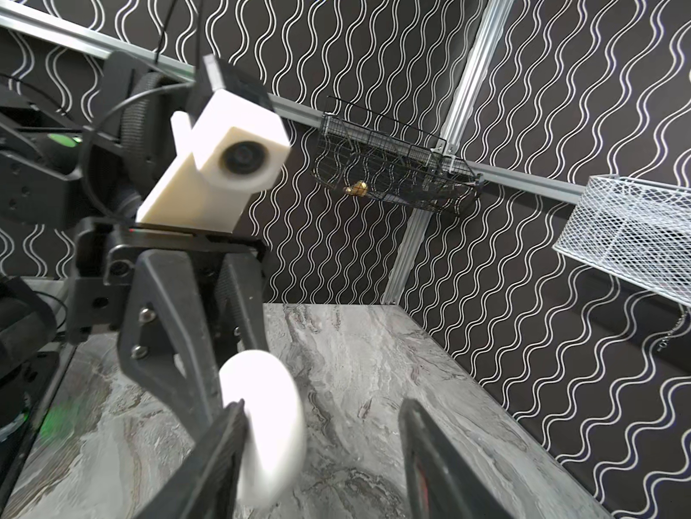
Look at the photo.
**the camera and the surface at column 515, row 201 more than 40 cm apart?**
Yep

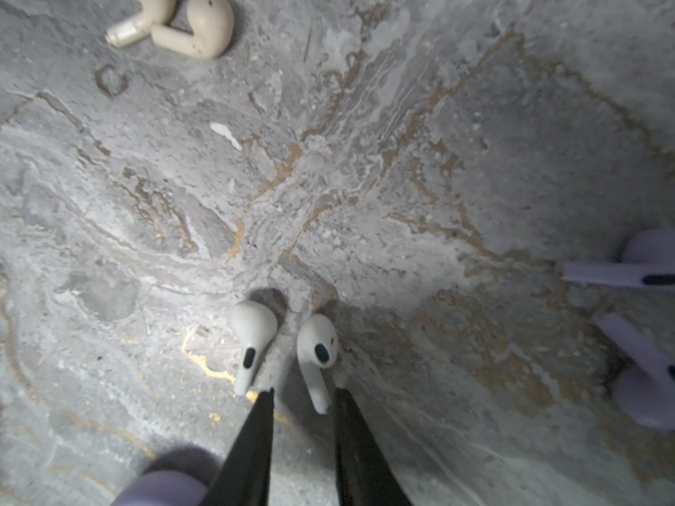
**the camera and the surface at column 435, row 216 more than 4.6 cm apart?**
Yep

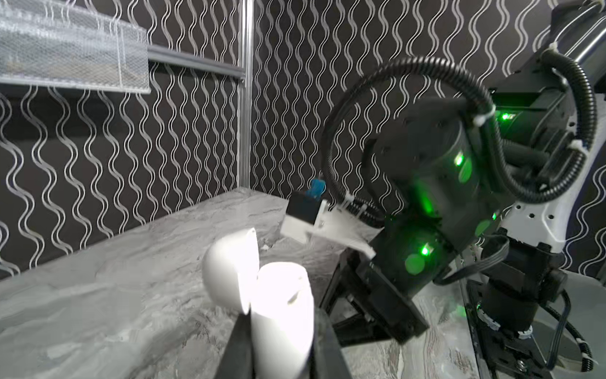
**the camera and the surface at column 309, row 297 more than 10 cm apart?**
Nope

